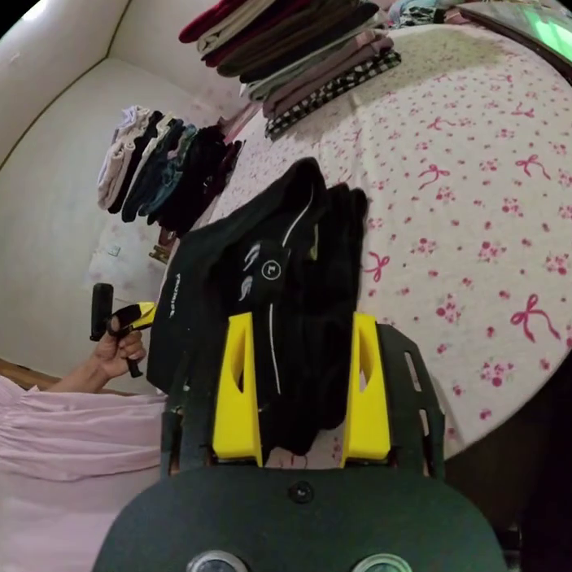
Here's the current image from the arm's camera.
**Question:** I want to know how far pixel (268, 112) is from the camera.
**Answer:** 0.536 metres

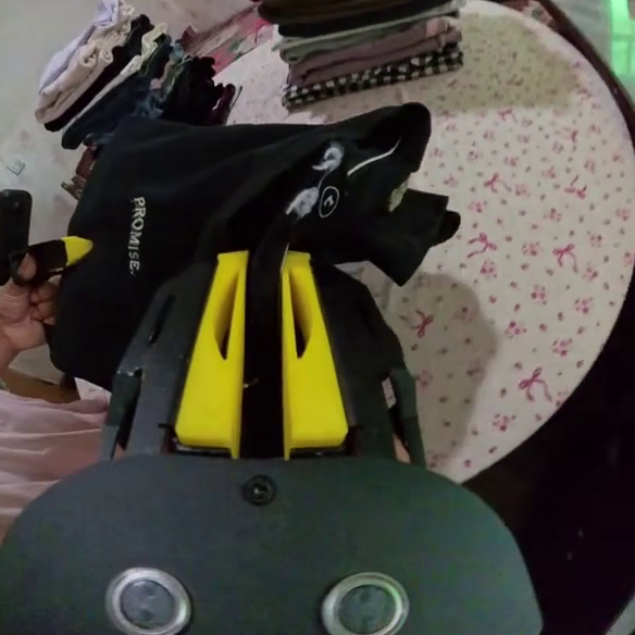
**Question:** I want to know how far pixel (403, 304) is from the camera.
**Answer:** 0.366 metres

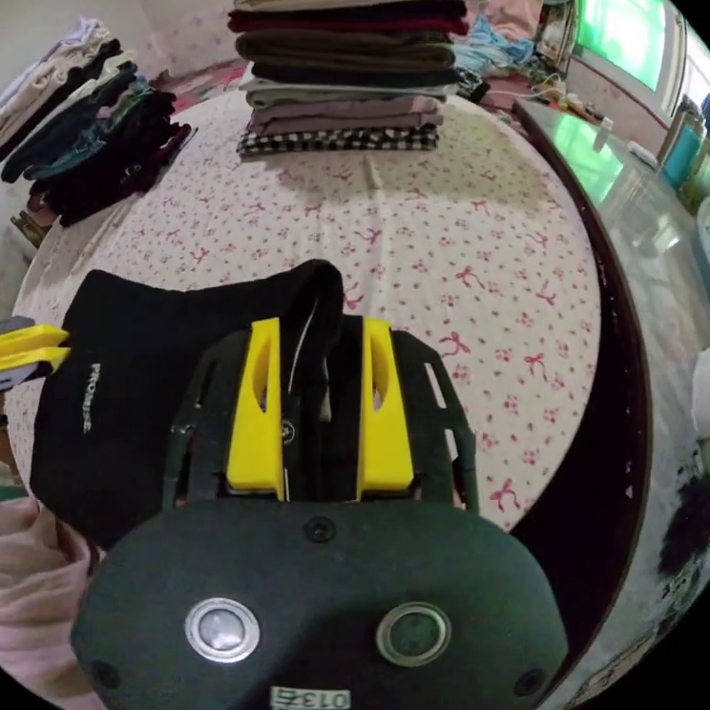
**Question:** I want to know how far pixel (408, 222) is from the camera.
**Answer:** 0.354 metres

